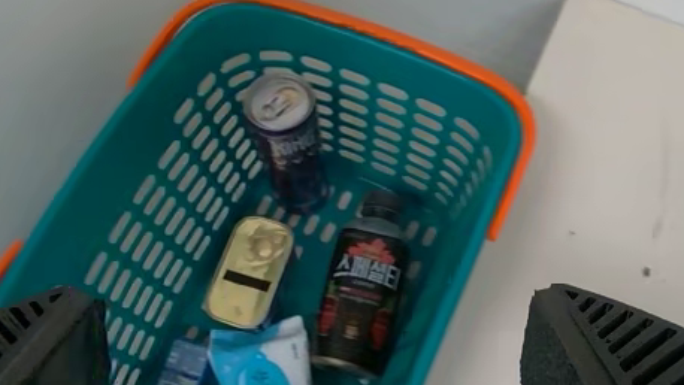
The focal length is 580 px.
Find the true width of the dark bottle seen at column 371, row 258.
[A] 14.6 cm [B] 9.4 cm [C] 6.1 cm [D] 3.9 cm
C
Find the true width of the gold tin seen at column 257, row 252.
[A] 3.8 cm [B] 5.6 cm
B
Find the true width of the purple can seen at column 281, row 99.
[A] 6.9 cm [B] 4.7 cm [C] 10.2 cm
B
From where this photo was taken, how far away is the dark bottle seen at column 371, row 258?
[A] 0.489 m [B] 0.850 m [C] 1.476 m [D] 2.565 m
A
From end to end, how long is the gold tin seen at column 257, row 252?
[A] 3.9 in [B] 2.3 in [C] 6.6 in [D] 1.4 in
A
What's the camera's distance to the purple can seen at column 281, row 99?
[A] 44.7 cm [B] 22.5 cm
A
